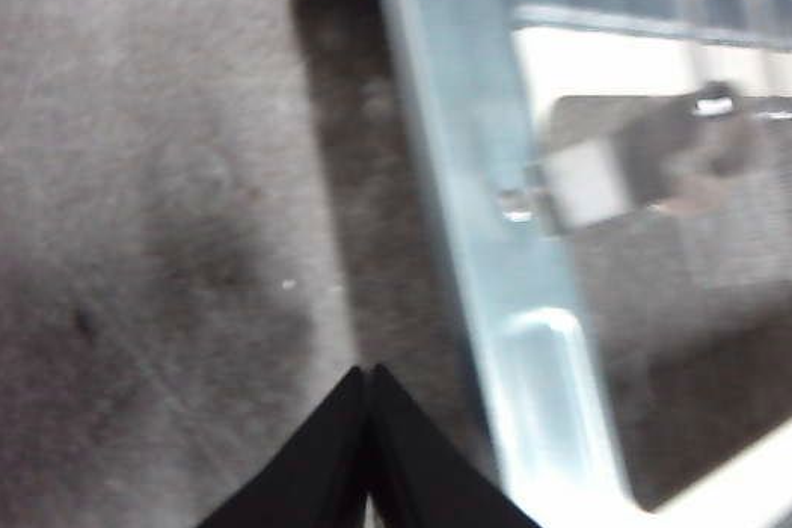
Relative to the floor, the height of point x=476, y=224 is 0.043 m.
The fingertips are 0.027 m off the floor.
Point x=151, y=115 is 0.000 m above the floor.
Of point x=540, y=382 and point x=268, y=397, point x=268, y=397 is lower.
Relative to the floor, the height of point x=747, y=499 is 0.039 m.
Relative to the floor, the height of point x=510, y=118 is 0.043 m.
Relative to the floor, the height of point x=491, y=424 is 0.042 m.
